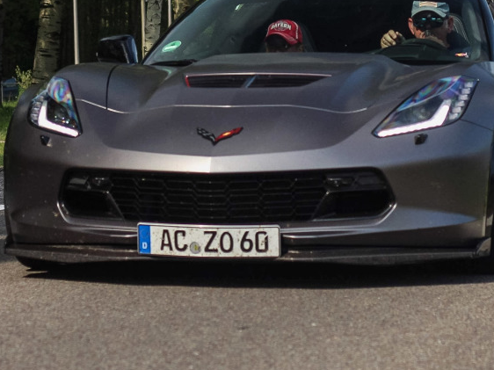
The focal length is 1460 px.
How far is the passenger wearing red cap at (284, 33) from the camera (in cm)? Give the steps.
Opposite edges: (265, 36), (302, 36)
Actual span ≈ 19.3 cm
Span in the image = 302 − 265 = 37 px
Depth = focal length × actual span / span in the image = 1460 × 19.3 / 37 = 761.6 cm
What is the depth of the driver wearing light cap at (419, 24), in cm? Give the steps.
Opposite edges: (379, 41), (447, 41)
Actual span ≈ 34.4 cm
Span in the image = 447 − 379 = 68 px
Depth = focal length × actual span / span in the image = 1460 × 34.4 / 68 = 738.6 cm
